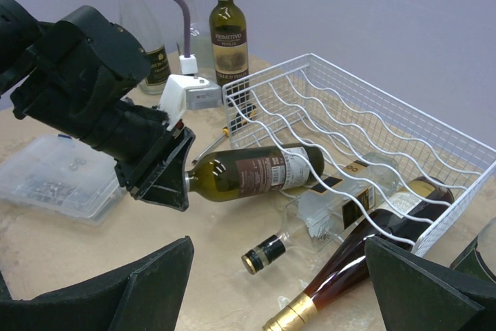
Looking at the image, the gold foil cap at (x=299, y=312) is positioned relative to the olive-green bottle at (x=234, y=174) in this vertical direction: down.
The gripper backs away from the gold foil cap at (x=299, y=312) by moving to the left.
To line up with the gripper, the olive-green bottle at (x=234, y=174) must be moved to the right in this image.
